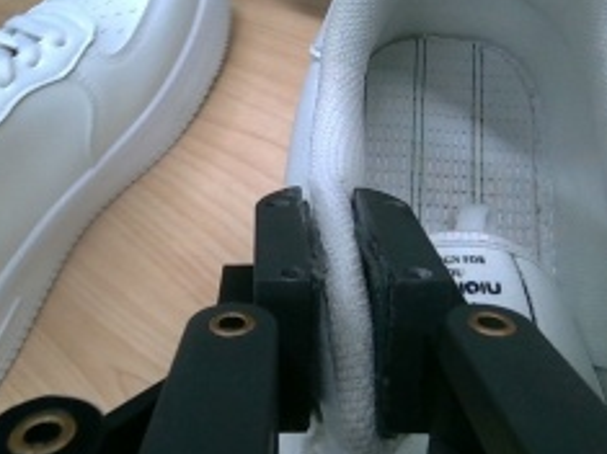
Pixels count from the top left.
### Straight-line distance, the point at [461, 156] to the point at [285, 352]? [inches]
Approximately 4.2 in.

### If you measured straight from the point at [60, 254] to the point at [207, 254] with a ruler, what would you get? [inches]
Approximately 3.0 in.

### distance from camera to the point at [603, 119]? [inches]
Approximately 4.9 in.

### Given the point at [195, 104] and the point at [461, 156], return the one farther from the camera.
The point at [195, 104].

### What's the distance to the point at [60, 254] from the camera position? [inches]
Approximately 10.7 in.

